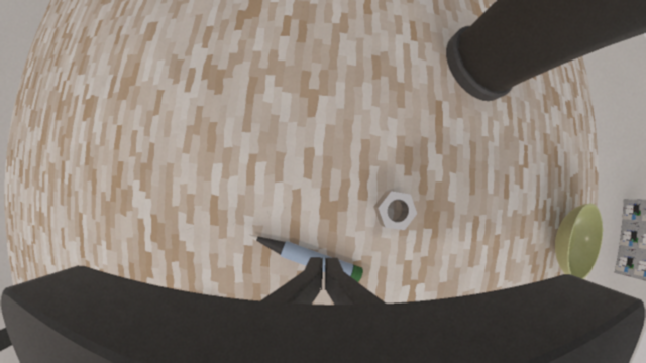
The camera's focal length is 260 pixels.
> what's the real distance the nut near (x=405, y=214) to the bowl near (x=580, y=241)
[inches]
12.0 in
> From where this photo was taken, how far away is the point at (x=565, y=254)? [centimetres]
21.3 cm
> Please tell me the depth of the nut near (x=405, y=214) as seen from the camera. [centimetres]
23.1 cm
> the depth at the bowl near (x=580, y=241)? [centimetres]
24.6 cm
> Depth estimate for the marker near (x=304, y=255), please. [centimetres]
22.1 cm
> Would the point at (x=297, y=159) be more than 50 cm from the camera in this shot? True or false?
false
